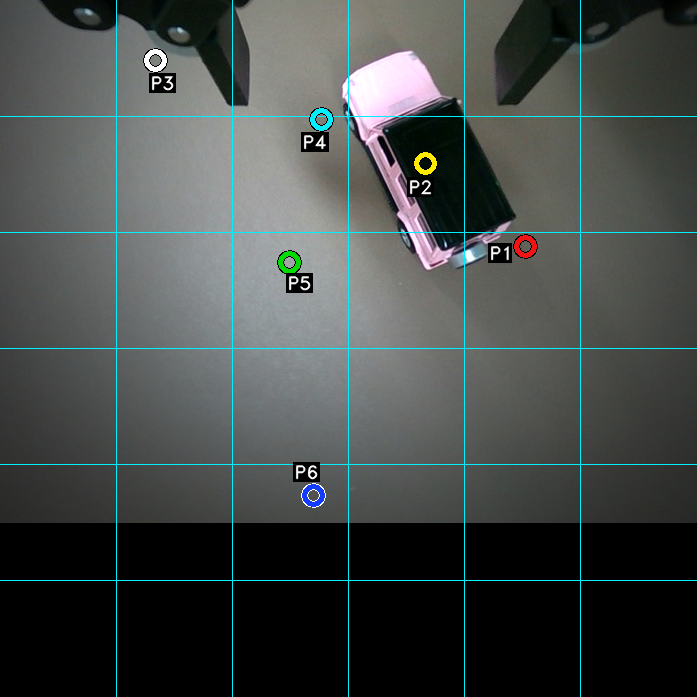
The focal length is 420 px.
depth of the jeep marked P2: 22 cm
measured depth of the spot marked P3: 27 cm
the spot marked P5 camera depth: 26 cm
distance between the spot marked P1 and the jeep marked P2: 9 cm
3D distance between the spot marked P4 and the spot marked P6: 23 cm
